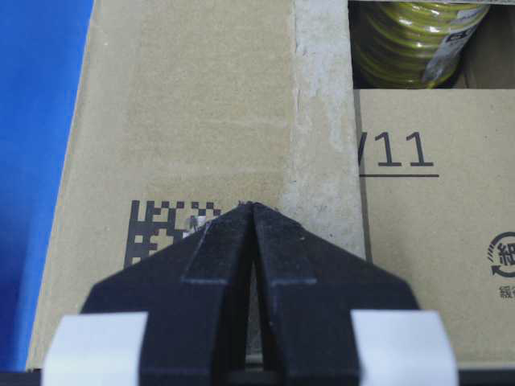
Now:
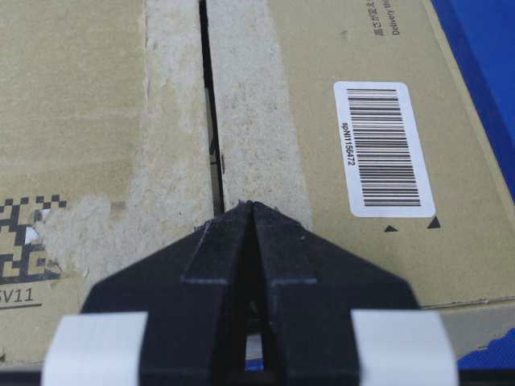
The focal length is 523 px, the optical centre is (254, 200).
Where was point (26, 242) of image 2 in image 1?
hidden
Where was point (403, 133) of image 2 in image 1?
out of view
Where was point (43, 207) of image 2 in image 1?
[199, 213]
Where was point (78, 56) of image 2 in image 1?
[227, 55]
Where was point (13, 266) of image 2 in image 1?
hidden
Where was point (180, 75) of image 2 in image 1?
[330, 86]
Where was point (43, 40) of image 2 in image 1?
[192, 34]
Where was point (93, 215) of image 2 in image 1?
hidden
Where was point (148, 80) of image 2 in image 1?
[298, 89]
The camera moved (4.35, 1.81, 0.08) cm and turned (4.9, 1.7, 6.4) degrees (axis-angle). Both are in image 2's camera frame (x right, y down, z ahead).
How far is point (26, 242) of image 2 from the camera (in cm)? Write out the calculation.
Match in image 1: hidden, so can't triangulate
Estimated depth ≈ 15.3 cm
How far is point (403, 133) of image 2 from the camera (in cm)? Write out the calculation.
Match in image 1: out of view, so can't triangulate
Estimated depth ≈ 17.8 cm
